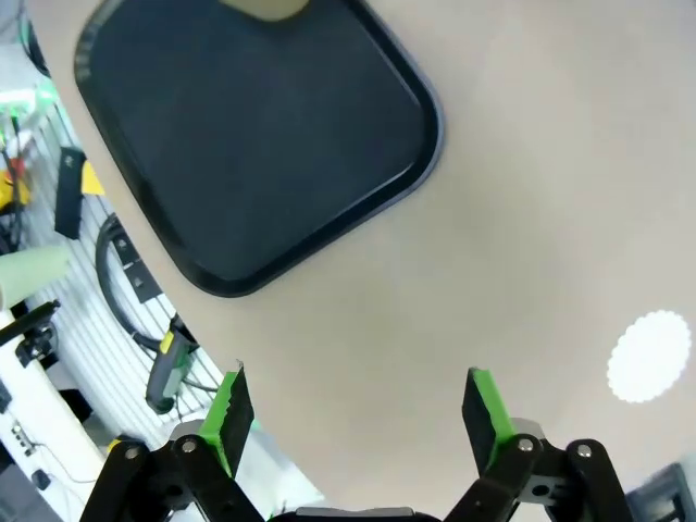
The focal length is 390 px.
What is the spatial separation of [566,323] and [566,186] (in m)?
0.114

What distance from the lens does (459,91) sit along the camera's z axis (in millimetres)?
262

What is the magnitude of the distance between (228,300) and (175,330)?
8.41 inches

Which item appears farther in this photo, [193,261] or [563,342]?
[193,261]

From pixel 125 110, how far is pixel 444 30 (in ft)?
0.970

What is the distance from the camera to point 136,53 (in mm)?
296

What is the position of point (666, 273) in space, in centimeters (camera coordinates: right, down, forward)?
(27.4, -0.1, 26.4)

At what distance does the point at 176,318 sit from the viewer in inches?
20.26

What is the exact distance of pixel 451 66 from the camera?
0.257 meters

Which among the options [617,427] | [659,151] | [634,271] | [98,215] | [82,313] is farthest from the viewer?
[82,313]

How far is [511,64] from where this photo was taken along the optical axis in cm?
24.7

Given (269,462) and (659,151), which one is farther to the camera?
(269,462)

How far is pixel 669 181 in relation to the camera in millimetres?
242

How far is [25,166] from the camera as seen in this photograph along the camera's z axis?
0.534 meters

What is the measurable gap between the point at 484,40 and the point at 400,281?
7.89 inches

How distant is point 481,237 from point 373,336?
0.122 metres

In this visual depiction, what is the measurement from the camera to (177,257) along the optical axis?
0.340 metres

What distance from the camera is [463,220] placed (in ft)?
0.952

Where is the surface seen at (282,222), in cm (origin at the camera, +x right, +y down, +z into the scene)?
(-5.5, -4.2, 31.7)

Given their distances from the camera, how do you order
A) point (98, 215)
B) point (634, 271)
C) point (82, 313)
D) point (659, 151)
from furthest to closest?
1. point (82, 313)
2. point (98, 215)
3. point (634, 271)
4. point (659, 151)

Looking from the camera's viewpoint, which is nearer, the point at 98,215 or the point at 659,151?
the point at 659,151

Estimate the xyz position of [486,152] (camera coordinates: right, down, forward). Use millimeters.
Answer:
(101, -90, 272)

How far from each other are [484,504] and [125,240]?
0.582 meters
